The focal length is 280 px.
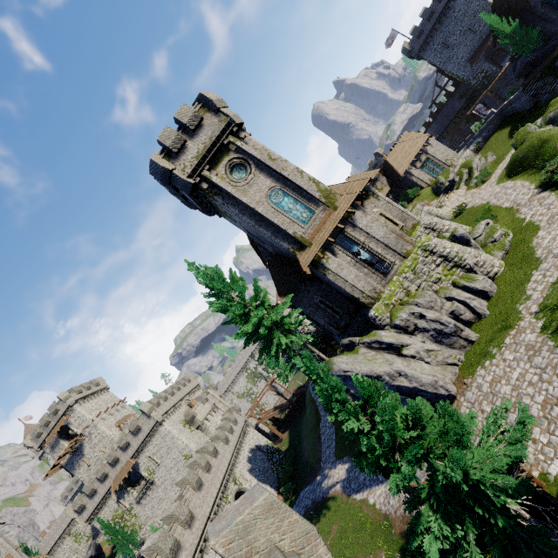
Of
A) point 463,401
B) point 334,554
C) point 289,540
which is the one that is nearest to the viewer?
point 289,540

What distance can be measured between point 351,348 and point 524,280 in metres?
10.8

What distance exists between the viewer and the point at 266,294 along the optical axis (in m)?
20.9

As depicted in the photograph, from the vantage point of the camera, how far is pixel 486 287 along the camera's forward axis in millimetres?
17641

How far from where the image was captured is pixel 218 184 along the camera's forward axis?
2111 cm

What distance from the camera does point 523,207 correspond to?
20.4 metres

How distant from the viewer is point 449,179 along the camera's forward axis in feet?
111

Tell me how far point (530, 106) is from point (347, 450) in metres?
44.4

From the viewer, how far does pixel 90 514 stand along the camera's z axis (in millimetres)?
45062

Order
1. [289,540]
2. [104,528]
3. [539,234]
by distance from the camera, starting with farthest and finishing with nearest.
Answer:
[104,528] → [539,234] → [289,540]

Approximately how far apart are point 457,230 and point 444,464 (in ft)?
53.4

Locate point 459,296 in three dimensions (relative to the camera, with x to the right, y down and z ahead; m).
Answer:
(11.62, 1.15, 18.00)

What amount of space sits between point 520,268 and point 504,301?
230 cm

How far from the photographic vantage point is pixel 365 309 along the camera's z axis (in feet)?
71.9

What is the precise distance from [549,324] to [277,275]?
17254 millimetres

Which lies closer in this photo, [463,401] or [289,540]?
[289,540]

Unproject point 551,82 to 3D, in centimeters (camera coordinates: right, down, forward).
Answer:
(3040, -2193, 3112)

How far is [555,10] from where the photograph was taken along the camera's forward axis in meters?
32.3

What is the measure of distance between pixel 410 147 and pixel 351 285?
101 feet

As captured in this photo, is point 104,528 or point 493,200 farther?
point 104,528

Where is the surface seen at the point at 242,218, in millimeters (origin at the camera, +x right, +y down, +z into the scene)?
(-2790, -4673, 21516)

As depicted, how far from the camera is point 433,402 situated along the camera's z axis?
1634cm
